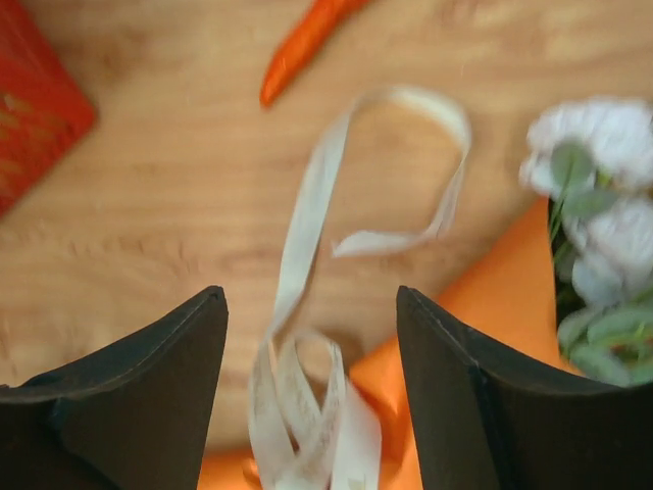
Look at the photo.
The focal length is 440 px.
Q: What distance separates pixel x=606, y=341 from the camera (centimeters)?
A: 22.7 centimeters
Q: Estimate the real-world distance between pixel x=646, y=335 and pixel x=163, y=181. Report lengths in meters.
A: 0.351 meters
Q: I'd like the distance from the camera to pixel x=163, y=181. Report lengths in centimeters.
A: 37.3 centimeters
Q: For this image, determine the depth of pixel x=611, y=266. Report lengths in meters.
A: 0.242 meters
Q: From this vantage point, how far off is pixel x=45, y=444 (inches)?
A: 2.0 inches
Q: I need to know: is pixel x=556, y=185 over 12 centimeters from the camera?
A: yes
